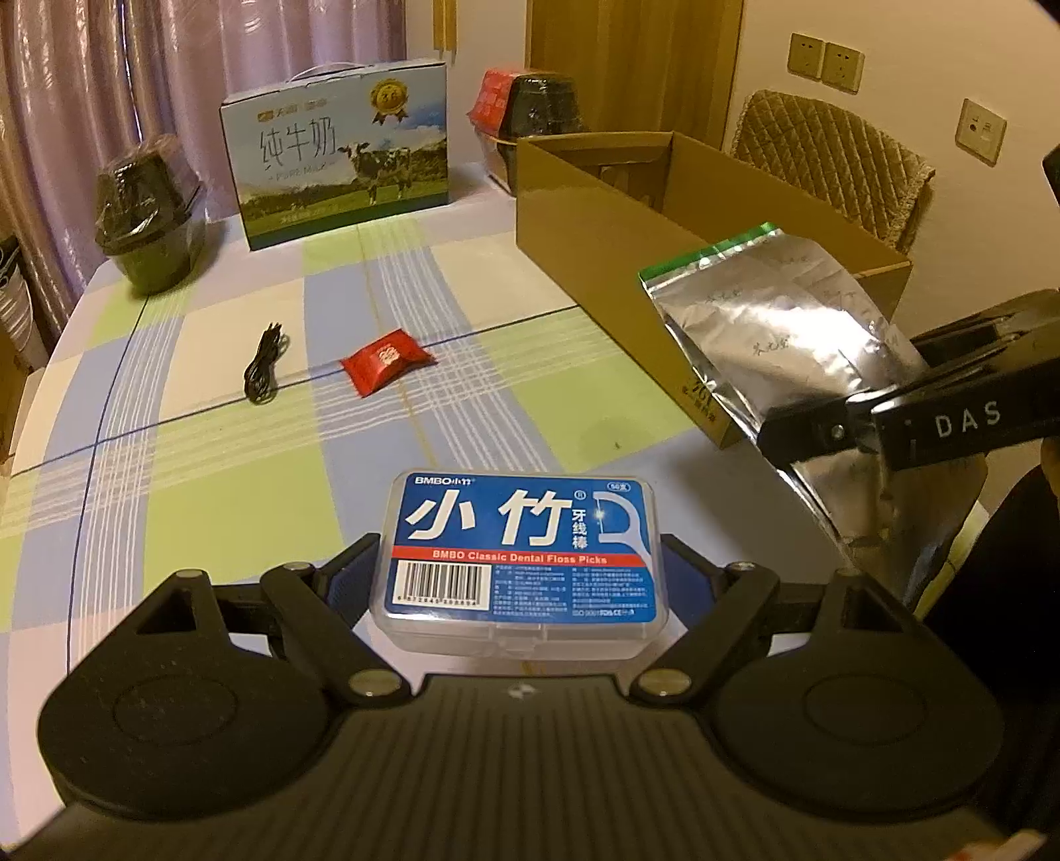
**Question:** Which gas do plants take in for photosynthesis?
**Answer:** They take in carbon dioxide.

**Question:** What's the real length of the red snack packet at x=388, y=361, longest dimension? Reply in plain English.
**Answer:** Somewhere around 6.0 cm.

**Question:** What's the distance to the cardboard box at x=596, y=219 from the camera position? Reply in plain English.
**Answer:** The camera is 36.2 cm from the cardboard box at x=596, y=219.

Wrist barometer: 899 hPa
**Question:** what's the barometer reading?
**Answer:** 899 hPa

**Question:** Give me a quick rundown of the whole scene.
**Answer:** It's an indoor table with a checked cloth in blue, green and white, seen from a wrist or hand-held camera. On it are a box of dental floss picks, a small red packet, a bundled black cable, a milk box, an open cardboard box and a couple of wrapped containers. Another gripper marked DAS reaches in from the right with a silver pouch, and there are curtains and a quilted chair back behind.

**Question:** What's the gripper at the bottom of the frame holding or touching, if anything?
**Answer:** It has a clear plastic box of BMBO dental floss picks between its jaws.

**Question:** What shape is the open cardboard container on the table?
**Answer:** It's a long rectangular box with an open top.

